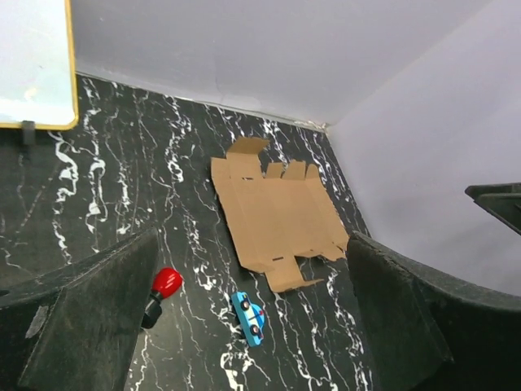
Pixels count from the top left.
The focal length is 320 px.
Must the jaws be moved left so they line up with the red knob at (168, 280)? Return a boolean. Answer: True
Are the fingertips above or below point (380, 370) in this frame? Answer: Above.
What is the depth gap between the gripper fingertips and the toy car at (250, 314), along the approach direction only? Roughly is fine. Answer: 10 centimetres.
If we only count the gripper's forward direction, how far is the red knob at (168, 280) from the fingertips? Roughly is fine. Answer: 11 centimetres.
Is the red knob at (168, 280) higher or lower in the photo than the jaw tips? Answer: Lower.
